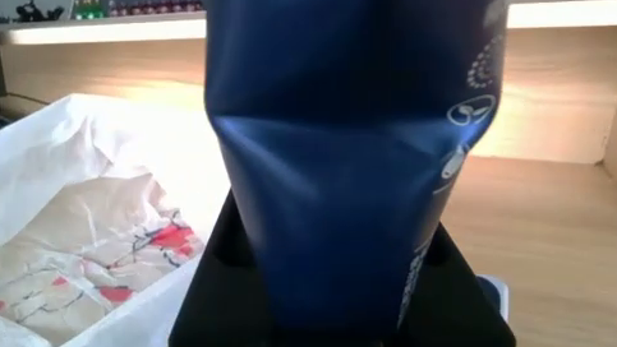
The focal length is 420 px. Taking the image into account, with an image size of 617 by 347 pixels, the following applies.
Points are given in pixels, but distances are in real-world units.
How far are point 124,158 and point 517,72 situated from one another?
0.418 metres

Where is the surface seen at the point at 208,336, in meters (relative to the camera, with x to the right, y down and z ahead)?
(-0.016, 0.026, 0.068)

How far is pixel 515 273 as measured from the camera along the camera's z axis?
0.320 metres

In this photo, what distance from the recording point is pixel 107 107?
1.303 ft

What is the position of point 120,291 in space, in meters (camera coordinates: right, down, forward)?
(-0.144, 0.091, 0.317)

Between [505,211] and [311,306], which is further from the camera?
[505,211]

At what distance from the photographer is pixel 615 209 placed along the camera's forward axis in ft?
1.252

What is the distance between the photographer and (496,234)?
36.3cm

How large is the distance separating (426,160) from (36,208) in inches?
17.39

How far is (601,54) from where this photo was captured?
40.8cm

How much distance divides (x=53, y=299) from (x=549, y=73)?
19.48 inches

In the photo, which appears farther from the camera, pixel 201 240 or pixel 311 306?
pixel 201 240

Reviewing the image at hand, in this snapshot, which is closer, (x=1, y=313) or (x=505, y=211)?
(x=1, y=313)

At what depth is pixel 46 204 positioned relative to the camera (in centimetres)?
41.2

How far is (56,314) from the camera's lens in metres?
0.296

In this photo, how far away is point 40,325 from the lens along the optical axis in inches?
11.25

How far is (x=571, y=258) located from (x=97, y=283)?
36.6 cm

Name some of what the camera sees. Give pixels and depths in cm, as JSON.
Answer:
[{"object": "shopping bag", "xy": [73, 221], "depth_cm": 40.4}, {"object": "tube", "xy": [345, 119], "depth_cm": 4.9}]
